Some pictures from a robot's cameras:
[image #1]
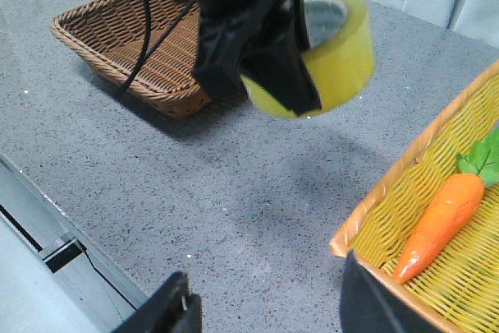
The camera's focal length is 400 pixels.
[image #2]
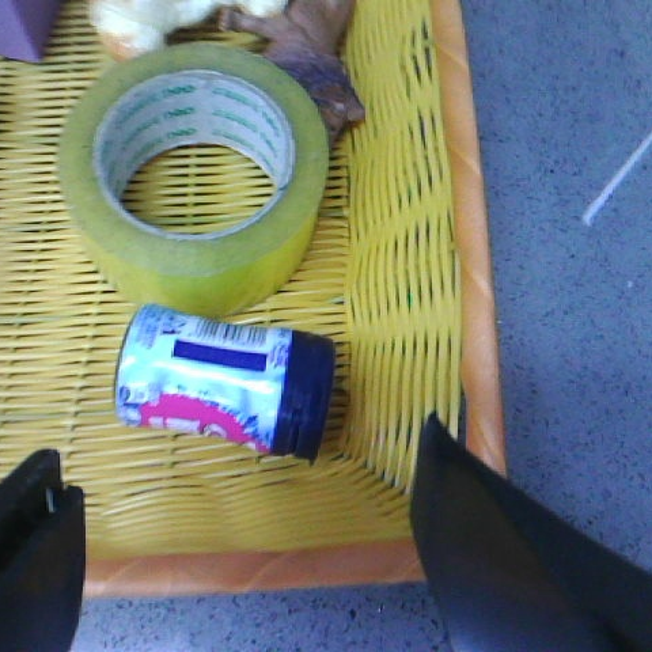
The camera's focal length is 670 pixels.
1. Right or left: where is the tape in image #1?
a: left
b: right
b
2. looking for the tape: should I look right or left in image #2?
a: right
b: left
b
